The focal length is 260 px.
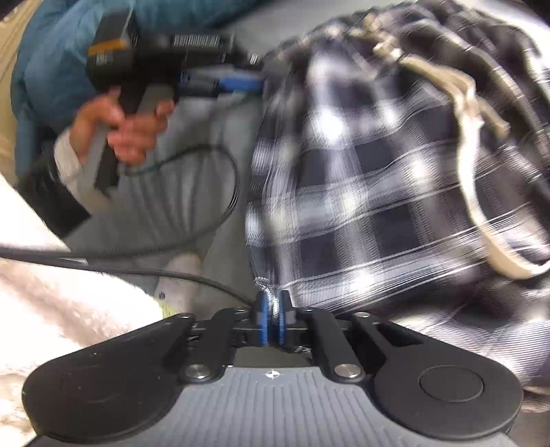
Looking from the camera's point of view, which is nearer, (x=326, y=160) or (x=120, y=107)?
(x=326, y=160)

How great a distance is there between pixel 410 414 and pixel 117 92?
29.4 centimetres

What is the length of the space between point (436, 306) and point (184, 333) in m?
0.128

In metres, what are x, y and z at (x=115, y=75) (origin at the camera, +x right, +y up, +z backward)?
(-0.144, 0.145, -0.162)

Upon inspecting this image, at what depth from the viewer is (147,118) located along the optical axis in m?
0.212

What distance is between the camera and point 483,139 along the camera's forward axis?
0.376 feet

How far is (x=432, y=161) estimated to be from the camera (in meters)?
0.130

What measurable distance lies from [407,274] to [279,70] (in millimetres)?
211

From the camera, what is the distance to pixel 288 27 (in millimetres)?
238

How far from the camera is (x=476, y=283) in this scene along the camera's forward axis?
0.347 feet

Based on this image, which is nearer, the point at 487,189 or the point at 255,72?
the point at 487,189

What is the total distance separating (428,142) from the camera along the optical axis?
0.440ft

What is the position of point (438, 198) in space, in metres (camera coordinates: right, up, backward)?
(0.094, 0.022, -0.124)

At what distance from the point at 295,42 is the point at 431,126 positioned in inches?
6.56

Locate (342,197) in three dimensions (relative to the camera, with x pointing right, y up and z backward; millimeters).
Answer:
(42, 24, -154)

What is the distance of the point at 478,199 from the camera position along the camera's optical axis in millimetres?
111

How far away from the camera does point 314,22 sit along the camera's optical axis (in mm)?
222

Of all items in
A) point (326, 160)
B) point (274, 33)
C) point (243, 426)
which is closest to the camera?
point (243, 426)

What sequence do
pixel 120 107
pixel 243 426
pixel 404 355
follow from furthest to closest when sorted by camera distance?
pixel 120 107 > pixel 404 355 > pixel 243 426

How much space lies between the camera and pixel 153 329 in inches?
3.07

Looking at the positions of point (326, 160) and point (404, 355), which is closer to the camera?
point (404, 355)

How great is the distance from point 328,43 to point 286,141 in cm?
12.1

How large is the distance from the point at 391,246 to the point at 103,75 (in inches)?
10.46
